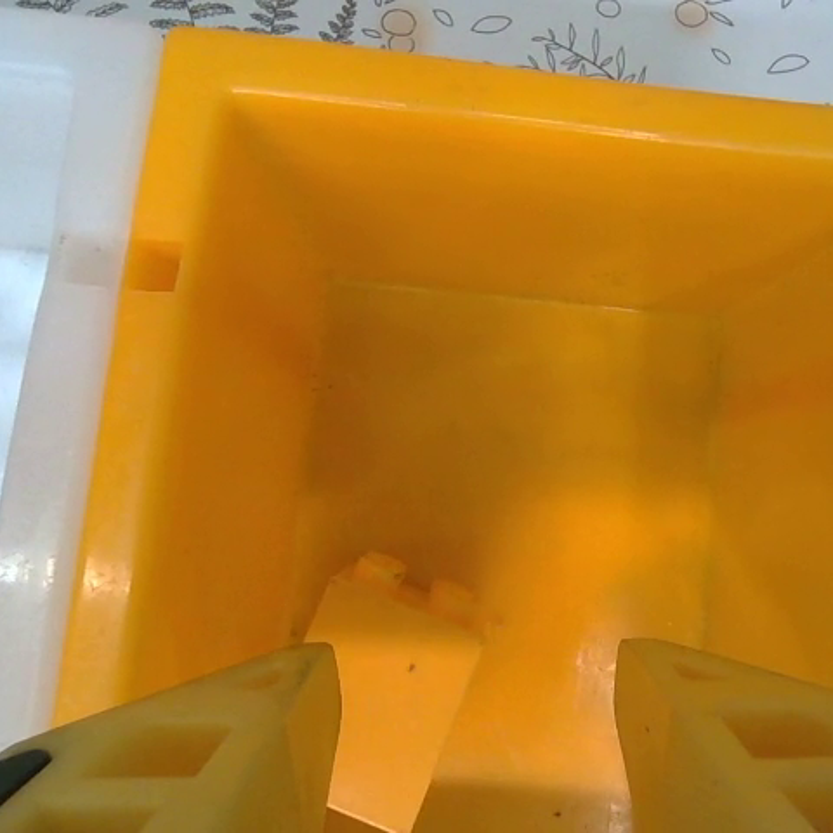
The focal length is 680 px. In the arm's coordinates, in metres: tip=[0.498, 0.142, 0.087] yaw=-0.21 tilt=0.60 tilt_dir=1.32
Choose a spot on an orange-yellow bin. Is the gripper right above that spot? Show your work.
Orange-yellow bin: at (570, 209)
Where the gripper would land: (471, 634)
Error right in the image ≈ 0.019 m
Error up in the image ≈ 0.077 m
Image right, in the arm's axes = (cos(yaw), sin(yaw)) = (cos(-0.21), sin(-0.21)) = (0.978, -0.208)
Image up, in the arm's axes = (-sin(yaw), cos(yaw)) = (0.208, 0.978)
Move = error right · image right + error up · image up = 0.019 · (0.978, -0.208) + 0.077 · (0.208, 0.978) = (0.035, 0.071) m
Target = tip + move = (0.498, 0.142) + (0.035, 0.071) = (0.533, 0.213) m
Length of the move = √(0.035² + 0.071²) = 0.079 m
Lined up (within 0.02 m)? 0.079 ≥ 0.02, so no
